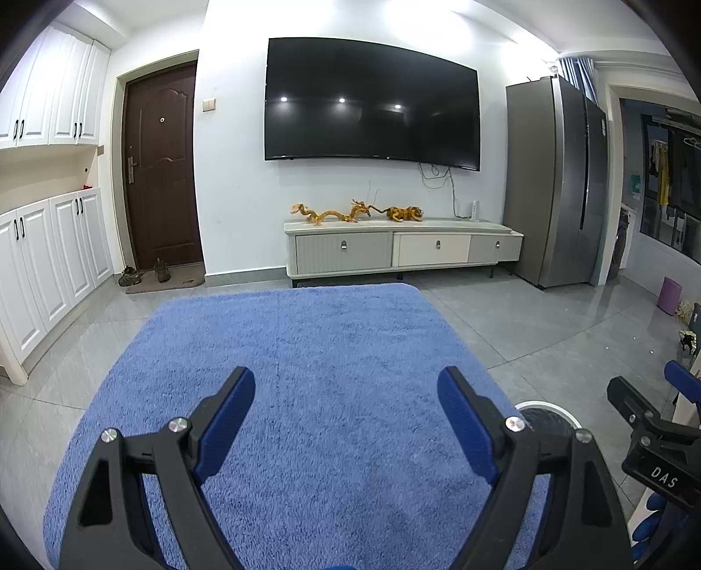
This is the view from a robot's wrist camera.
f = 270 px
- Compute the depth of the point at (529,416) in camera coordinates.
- 0.50 metres
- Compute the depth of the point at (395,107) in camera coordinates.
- 1.44 metres
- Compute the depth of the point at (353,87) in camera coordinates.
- 1.33 metres
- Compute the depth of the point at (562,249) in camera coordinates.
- 1.60 metres
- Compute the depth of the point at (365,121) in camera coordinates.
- 1.45 metres
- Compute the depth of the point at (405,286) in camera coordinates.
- 0.59 metres
